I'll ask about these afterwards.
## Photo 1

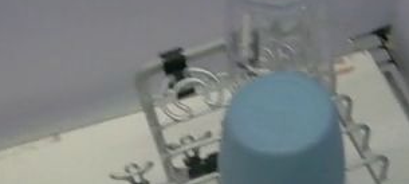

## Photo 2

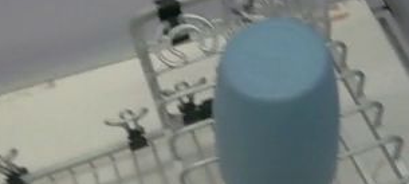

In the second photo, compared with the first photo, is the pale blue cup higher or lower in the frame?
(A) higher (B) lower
(A)
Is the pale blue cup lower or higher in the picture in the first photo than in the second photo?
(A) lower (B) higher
(A)
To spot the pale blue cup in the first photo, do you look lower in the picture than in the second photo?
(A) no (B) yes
(B)
